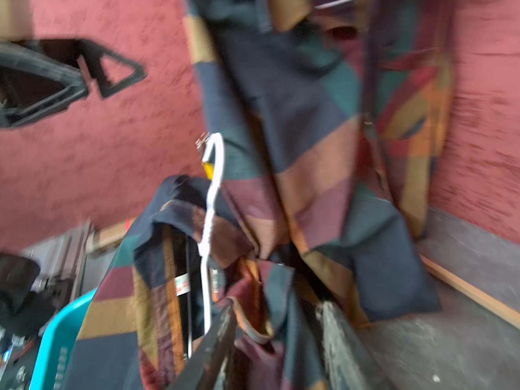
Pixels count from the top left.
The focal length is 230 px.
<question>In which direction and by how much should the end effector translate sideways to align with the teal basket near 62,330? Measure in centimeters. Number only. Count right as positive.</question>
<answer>-29.2</answer>
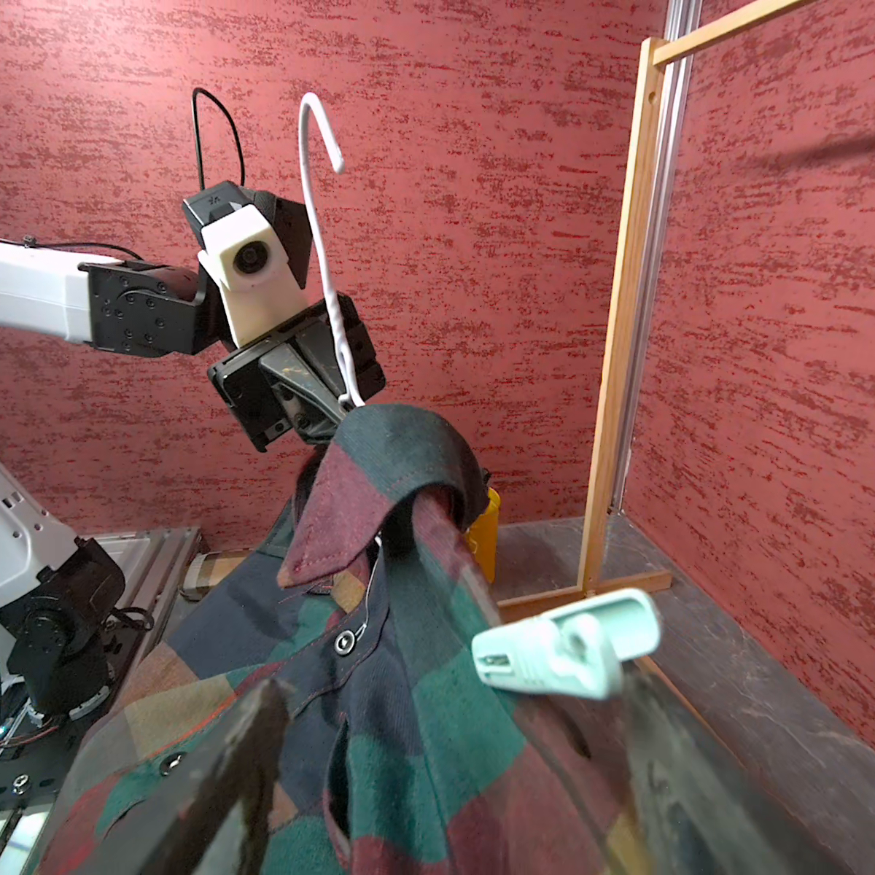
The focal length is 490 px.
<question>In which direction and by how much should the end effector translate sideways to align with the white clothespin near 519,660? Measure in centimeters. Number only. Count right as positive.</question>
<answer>+1.6</answer>
